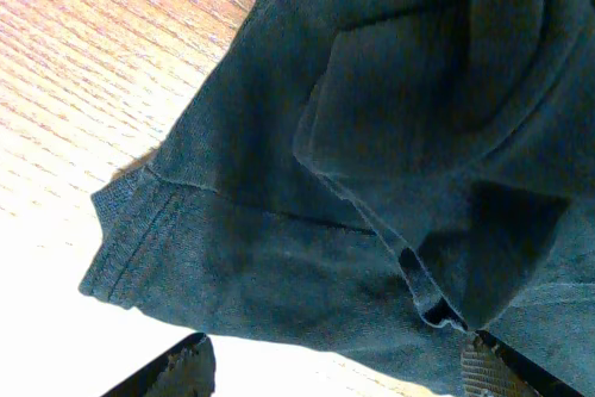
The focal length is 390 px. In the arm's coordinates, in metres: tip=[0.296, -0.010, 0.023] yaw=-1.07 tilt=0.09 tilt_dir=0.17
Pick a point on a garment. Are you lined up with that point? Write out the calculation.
Garment: pixel (427, 177)
Going straight down, the gripper lands at: (333, 279)
Error right in the picture ≈ 0.027 m
Error up in the picture ≈ 0.037 m
Picture right, in the arm's axes = (cos(yaw), sin(yaw)) = (cos(-1.07), sin(-1.07)) = (0.480, -0.877)
Picture up, in the arm's axes = (-sin(yaw), cos(yaw)) = (0.877, 0.480)
Move = error right × picture right + error up × picture up = 0.027 × (0.480, -0.877) + 0.037 × (0.877, 0.480) = (0.045, -0.006) m
Target = tip + move = (0.296, -0.010) + (0.045, -0.006) = (0.341, -0.016) m
Distance to move = √(0.045² + (-0.006)²) = 0.045 m
Lined up (within 0.02 m)? 0.045 ≥ 0.02, so no
